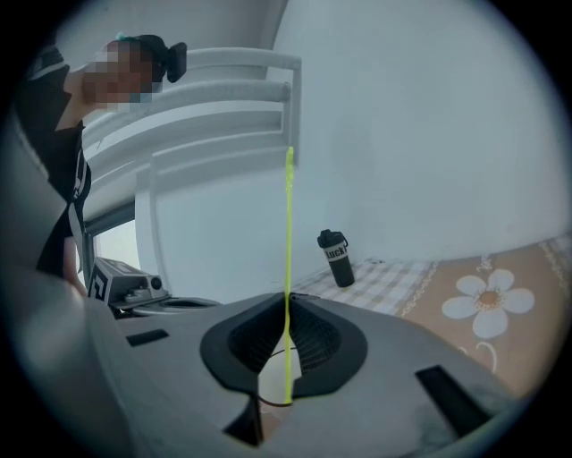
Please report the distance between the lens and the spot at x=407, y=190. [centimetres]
34.0 cm
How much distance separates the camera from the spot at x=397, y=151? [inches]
13.0 in
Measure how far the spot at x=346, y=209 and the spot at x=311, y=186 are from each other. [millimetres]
311 mm
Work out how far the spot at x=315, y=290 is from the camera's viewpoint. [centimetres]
51.3 cm
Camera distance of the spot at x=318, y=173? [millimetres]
737 mm
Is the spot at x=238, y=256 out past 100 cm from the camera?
No
